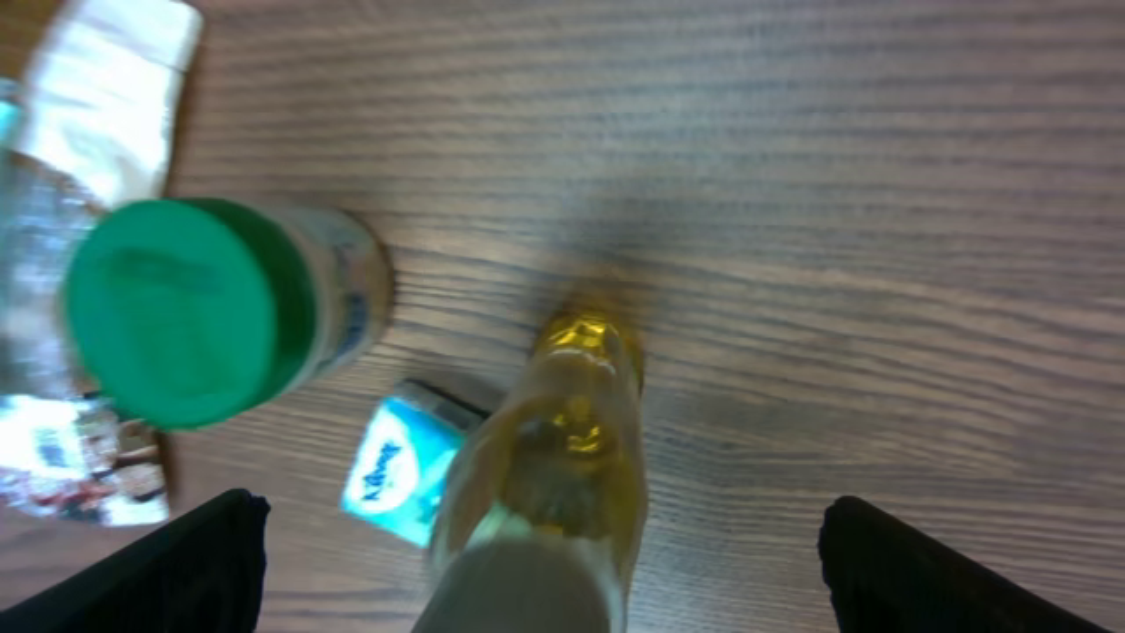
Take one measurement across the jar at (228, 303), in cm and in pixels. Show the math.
True span ≈ 6.1 cm
Edges: (228, 201), (228, 415)
Span in pixels = 415 - 201 = 214 px
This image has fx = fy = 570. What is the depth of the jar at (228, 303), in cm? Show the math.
Depth = focal length × true span / span in pixels = 570 × 6.1 / 214 = 16.2 cm
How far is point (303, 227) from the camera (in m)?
0.18
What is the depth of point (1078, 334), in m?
0.21
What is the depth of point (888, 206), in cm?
20.8
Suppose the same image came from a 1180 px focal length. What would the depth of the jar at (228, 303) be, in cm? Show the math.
Depth = focal length × true span / span in pixels = 1180 × 6.1 / 214 = 33.6 cm
